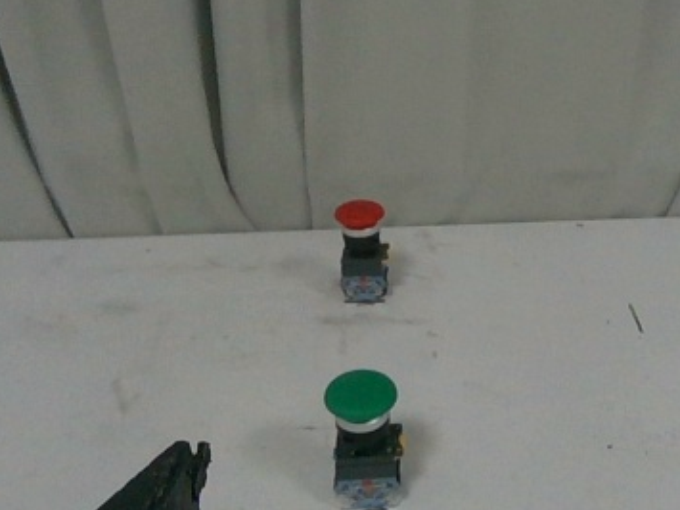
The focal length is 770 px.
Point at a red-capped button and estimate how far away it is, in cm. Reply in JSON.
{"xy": [357, 215], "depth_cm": 58.3}
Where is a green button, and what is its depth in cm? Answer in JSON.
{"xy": [362, 397], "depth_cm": 40.4}
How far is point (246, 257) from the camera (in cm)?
68.1
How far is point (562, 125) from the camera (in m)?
0.659
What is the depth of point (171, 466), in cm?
9.1
